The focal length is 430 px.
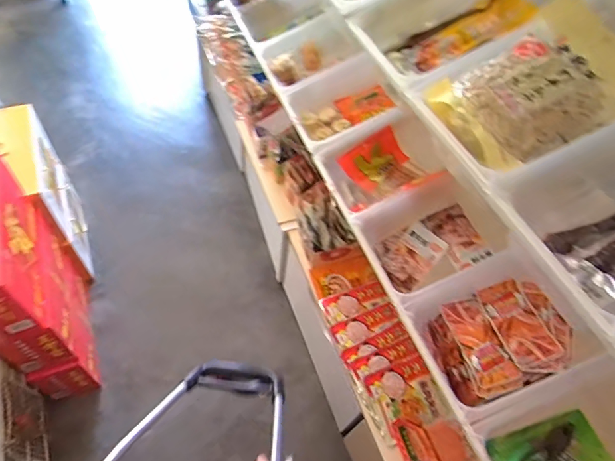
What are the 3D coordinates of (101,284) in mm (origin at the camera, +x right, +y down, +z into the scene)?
(-676, 178, 1373)

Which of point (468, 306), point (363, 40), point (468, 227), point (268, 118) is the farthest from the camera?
point (268, 118)

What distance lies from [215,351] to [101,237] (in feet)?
1.84

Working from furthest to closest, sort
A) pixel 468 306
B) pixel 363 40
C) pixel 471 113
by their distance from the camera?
pixel 468 306, pixel 363 40, pixel 471 113

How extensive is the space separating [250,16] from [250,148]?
41.7 centimetres

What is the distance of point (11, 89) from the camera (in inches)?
72.90

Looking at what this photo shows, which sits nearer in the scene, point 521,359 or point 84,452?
point 521,359

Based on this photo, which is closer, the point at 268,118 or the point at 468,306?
the point at 468,306

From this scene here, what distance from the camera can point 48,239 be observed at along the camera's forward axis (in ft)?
3.46

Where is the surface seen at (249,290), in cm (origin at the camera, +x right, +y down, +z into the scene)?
(-19.5, 20.1, 142.0)

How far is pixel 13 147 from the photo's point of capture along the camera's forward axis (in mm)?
1087

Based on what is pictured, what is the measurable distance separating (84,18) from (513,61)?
96.75 inches

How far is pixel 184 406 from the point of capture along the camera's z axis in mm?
1171

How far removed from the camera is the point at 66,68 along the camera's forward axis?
2.00 meters

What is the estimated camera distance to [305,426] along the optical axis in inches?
46.83

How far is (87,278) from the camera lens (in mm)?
1313

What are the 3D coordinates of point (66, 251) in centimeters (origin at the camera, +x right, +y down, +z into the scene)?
(-68.4, 6.0, 117.7)

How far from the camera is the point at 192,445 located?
3.740ft

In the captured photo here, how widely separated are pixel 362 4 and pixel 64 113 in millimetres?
1595

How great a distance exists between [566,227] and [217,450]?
0.99 m

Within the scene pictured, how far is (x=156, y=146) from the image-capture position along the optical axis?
1677mm

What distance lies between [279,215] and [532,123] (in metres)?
0.77
